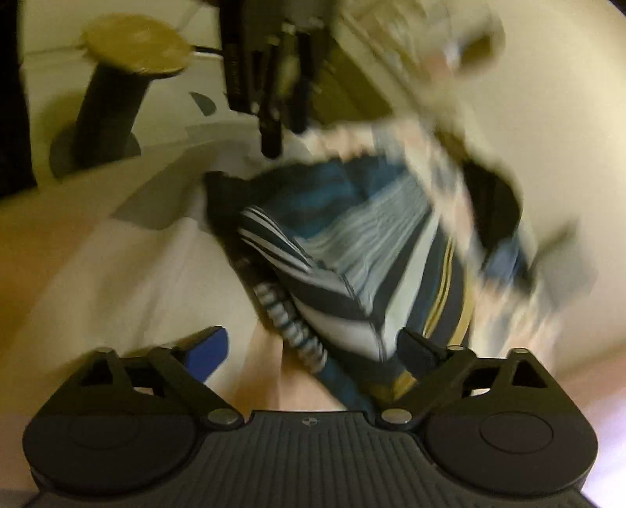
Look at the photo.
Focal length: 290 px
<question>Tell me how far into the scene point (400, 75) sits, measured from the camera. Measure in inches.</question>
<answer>Estimated at 41.9 in.</answer>
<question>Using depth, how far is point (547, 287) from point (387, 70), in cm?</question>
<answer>I'd say 135.6 cm.</answer>
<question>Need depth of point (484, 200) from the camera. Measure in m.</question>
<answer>Roughly 0.778 m.</answer>
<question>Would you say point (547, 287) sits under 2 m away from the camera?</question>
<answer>Yes.</answer>
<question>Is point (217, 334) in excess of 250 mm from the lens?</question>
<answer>No.</answer>
